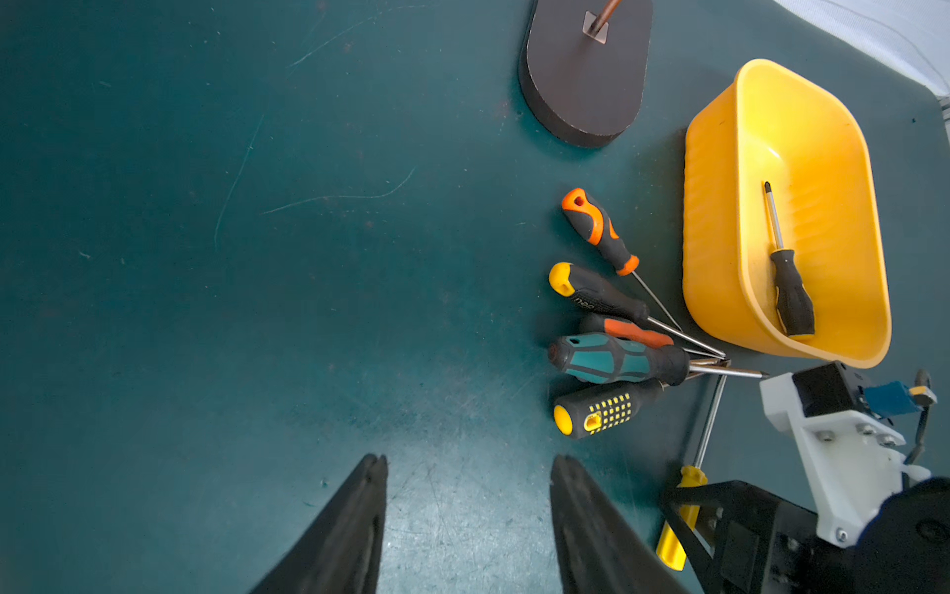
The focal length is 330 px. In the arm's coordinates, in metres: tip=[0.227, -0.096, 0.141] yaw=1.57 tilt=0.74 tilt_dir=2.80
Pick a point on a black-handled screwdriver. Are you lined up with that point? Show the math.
Black-handled screwdriver: pixel (793, 302)
Spot straight below the gripper: (414, 418)
Error right in the picture ≈ 0.346 m
Error up in the picture ≈ 0.084 m
Picture right, in the arm's axes = (cos(yaw), sin(yaw)) = (cos(1.57), sin(1.57)) = (0.001, 1.000)
Picture up, in the arm's axes = (-sin(yaw), cos(yaw)) = (-1.000, 0.001)
Move = error right × picture right + error up × picture up = 0.346 × (0.001, 1.000) + 0.084 × (-1.000, 0.001) = (-0.084, 0.346) m
New position = tip + move = (0.227, -0.096) + (-0.084, 0.346) = (0.143, 0.250) m
Length of the move = √((-0.084)² + 0.346²) = 0.356 m
Lined up (within 0.02 m)? 0.356 ≥ 0.02, so no
